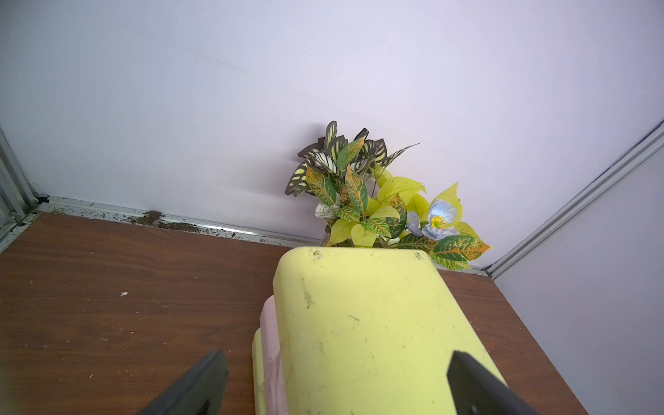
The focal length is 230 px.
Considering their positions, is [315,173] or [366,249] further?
[315,173]

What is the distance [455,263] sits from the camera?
0.996 feet

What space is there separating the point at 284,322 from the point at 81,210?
19.31 inches

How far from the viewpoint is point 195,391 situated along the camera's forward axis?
7.5cm

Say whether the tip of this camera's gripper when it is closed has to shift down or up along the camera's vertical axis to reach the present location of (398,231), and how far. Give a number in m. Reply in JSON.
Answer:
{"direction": "up", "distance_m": 0.042}

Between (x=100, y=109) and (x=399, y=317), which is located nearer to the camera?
(x=399, y=317)

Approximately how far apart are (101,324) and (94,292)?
52mm

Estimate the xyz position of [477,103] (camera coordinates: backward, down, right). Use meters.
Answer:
(-0.413, -0.203, 0.256)

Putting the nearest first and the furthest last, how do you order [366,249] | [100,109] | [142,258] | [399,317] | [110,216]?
[399,317], [366,249], [100,109], [142,258], [110,216]

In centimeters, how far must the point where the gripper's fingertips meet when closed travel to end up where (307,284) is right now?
10.9

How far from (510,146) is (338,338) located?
20.75 inches

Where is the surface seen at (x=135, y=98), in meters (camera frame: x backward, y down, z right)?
(-0.340, -0.174, -0.289)

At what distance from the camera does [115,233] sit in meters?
0.414

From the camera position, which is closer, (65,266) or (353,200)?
(353,200)

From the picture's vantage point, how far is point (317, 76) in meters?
0.353

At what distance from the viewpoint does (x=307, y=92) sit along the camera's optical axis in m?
0.366

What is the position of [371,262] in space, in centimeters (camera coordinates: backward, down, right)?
(-24.5, 3.6, 4.0)

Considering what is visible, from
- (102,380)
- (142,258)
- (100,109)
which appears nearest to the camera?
(102,380)

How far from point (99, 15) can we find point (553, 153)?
798 millimetres

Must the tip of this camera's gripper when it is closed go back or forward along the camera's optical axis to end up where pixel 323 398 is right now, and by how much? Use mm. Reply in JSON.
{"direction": "forward", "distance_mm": 56}

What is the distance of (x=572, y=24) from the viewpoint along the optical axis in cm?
35.1

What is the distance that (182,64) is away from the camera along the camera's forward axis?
32.2cm

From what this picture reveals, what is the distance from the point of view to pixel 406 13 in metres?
0.316

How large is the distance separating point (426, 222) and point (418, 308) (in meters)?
0.145

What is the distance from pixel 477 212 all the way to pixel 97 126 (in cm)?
77.9

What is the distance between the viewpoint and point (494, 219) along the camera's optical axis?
62.8cm

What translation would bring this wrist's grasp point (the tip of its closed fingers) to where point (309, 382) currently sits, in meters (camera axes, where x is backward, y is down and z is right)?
(-0.064, 0.049, -0.016)
